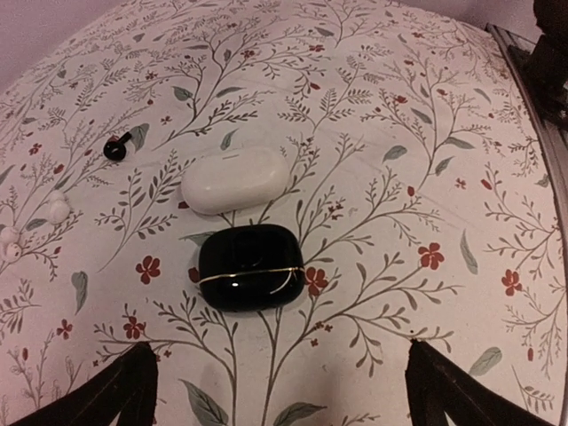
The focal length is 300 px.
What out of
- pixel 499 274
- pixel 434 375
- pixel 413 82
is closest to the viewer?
pixel 434 375

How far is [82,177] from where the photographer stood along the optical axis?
204 millimetres

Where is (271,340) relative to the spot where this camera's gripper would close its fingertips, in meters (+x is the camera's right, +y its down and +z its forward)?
(-0.005, 0.014, 0.049)

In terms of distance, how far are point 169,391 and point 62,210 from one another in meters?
0.143

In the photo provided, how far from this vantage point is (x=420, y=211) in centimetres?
18.4

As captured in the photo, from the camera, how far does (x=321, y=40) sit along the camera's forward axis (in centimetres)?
31.2

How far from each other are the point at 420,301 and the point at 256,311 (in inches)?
3.55

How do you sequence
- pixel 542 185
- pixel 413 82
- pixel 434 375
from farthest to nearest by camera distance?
pixel 413 82 → pixel 542 185 → pixel 434 375

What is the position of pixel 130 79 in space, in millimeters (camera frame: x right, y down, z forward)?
(-162, -139, 278)

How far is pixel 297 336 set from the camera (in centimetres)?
14.4

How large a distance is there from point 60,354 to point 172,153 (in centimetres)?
15.9

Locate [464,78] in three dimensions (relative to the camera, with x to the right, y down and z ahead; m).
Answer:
(0.209, -0.149, 0.280)

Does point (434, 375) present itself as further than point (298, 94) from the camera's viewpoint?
No

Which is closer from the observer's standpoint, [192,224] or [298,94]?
[192,224]

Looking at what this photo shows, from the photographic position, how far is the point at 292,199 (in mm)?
190

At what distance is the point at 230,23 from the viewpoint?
346mm

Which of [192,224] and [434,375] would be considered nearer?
[434,375]

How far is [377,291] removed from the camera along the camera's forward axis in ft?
0.511

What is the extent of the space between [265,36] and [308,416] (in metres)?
0.362

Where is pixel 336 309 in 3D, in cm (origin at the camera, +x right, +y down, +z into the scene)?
(2.9, 5.3, 15.1)

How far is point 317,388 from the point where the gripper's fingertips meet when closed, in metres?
0.053

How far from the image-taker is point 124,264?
6.50 inches

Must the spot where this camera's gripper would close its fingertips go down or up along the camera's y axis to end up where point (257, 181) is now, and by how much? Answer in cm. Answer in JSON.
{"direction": "up", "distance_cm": 6.7}

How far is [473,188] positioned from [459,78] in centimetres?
16.7

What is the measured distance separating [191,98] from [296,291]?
197 millimetres

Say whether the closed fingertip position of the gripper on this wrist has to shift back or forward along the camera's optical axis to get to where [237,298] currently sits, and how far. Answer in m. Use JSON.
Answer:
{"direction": "forward", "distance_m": 0.042}

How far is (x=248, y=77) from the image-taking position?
0.877 ft
